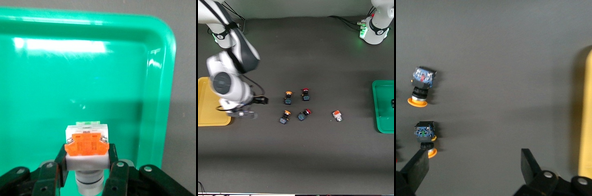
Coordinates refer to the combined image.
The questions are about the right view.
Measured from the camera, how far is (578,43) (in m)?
0.322

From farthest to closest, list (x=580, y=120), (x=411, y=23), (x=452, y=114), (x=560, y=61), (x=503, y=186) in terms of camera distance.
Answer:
(x=503, y=186) → (x=580, y=120) → (x=452, y=114) → (x=560, y=61) → (x=411, y=23)

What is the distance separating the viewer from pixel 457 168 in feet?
1.305

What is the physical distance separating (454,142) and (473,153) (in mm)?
55

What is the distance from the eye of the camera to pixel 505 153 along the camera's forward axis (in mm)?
392

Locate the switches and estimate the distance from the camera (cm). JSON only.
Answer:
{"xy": [422, 77], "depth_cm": 29.4}

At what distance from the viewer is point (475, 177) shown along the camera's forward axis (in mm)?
410

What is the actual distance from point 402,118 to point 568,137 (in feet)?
1.283

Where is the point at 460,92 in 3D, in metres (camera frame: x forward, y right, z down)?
(0.338, -0.073, -0.011)

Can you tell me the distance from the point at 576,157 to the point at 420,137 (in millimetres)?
379

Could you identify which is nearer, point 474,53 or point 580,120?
point 474,53

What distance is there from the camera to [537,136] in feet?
1.255

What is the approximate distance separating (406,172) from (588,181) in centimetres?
12.1

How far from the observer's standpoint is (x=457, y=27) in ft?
0.979

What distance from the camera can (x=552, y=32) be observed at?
0.313 m

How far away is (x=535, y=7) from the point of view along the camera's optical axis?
0.978 ft

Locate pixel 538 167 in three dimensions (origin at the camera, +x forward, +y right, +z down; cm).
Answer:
(11.9, 3.3, 5.2)

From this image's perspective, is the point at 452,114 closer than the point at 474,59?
No
